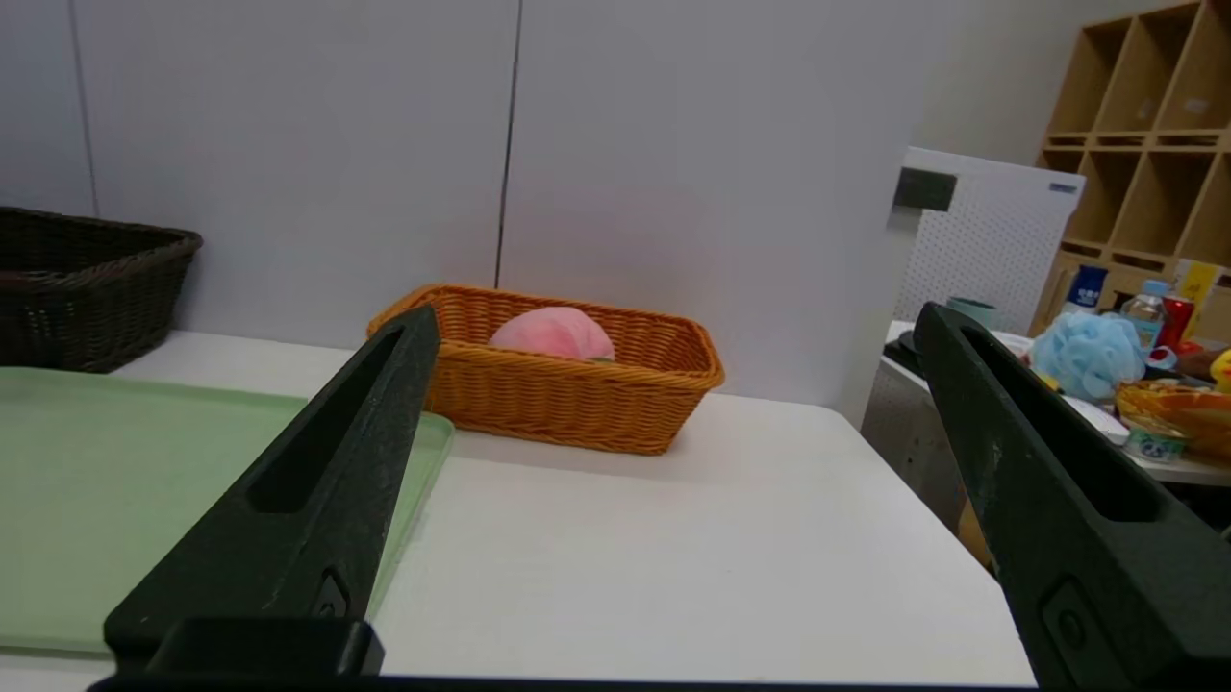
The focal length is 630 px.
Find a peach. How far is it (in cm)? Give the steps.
Location: (551, 333)
Endpoints: (505, 323), (610, 339)
Span in the image = sqrt((610 - 505)^2 + (339 - 323)^2) = 106 px
Physical span: about 9.7 cm
Depth = focal length * physical span / span in the image = 630 * 9.7 / 106 = 57.7 cm
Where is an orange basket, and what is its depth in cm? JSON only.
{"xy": [567, 394], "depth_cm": 50.3}
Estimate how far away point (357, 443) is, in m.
0.082
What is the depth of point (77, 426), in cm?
44.2
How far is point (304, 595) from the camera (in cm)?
6.7
